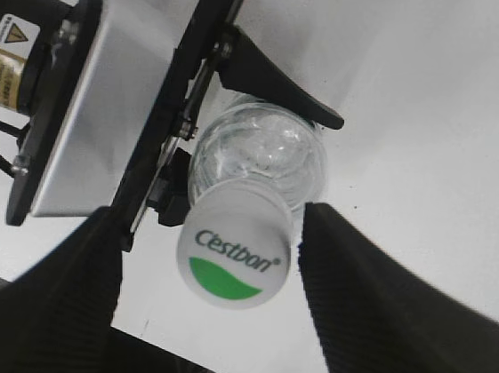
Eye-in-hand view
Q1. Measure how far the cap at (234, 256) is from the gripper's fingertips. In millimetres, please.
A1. The gap is 8 mm.

